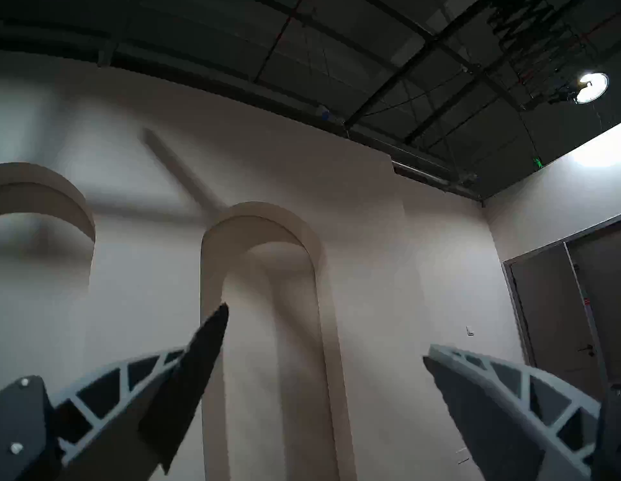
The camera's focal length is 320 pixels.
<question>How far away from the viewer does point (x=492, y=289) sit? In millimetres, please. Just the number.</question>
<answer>3237</answer>
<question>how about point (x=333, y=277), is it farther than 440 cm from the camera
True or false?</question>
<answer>false</answer>
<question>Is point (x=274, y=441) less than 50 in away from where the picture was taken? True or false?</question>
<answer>false</answer>
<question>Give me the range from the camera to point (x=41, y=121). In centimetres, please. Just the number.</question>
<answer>143.9</answer>
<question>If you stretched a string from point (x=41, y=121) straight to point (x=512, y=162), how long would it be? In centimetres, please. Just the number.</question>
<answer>538.5</answer>
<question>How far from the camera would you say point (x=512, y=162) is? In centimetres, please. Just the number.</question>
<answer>442.4</answer>
